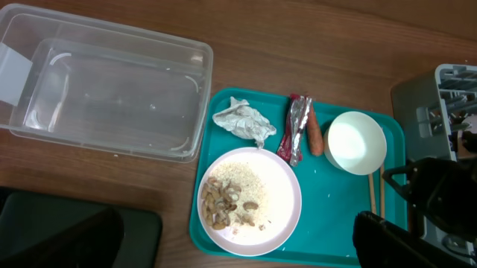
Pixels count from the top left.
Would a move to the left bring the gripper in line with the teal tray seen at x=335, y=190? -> No
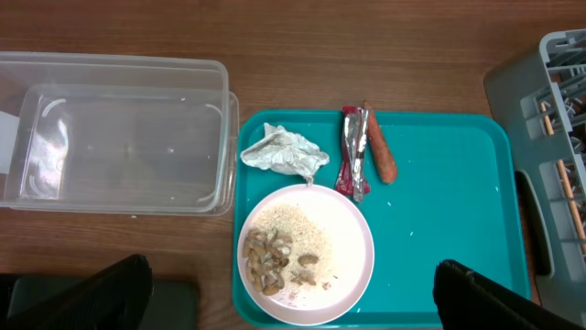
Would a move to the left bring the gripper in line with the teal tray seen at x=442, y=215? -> No
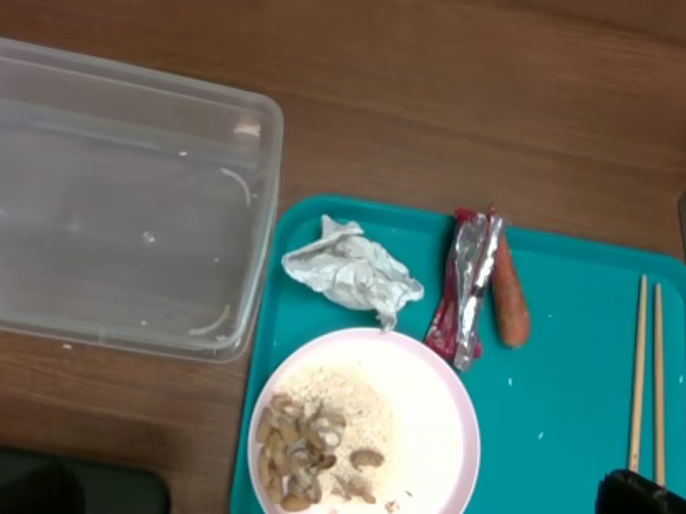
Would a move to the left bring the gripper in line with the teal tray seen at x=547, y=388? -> No
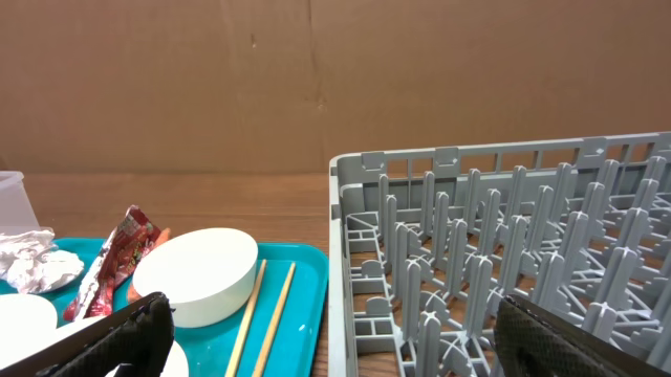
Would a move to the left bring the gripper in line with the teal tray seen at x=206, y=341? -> Yes
